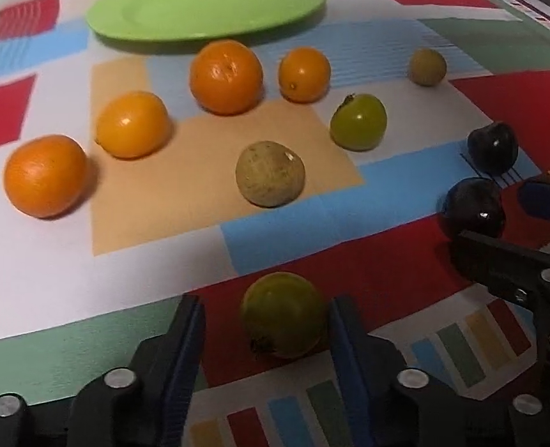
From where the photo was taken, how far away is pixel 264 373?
0.124 meters

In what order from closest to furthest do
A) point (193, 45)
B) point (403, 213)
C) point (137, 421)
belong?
1. point (137, 421)
2. point (403, 213)
3. point (193, 45)

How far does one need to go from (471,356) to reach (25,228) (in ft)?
0.650

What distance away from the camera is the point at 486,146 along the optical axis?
175mm

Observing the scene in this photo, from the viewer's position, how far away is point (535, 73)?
10.76 inches

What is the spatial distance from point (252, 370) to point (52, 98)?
225mm

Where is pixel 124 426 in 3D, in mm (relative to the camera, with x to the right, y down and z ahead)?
(-30, 42, 68)

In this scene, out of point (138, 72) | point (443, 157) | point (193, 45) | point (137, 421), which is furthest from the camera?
point (193, 45)

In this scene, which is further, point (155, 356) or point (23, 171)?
point (23, 171)

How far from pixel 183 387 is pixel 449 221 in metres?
0.120

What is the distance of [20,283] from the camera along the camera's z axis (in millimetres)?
141

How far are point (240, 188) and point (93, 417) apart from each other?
113mm

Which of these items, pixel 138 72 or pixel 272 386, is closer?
pixel 272 386

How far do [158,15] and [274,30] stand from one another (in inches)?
4.35

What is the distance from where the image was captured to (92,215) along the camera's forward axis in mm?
165

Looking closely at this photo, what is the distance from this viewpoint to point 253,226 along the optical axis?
0.164m

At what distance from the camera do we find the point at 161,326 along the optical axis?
13.4cm

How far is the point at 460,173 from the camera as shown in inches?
7.34

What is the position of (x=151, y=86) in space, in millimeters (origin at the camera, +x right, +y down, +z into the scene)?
(-80, -88, 234)

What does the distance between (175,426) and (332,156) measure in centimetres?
14.8

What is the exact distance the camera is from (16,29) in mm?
316

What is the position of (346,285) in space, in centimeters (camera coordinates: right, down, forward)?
(2.7, 2.3, 14.6)

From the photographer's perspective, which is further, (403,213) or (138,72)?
(138,72)
